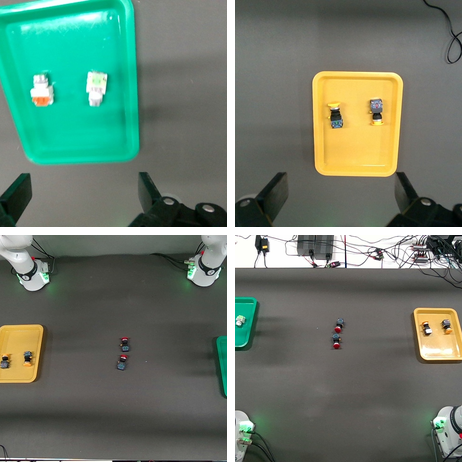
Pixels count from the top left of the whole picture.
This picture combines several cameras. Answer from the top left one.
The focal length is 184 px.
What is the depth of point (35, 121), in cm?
42.6
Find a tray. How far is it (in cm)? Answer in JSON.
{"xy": [77, 137], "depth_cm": 43.3}
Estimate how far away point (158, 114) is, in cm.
39.0
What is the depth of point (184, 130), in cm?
39.9
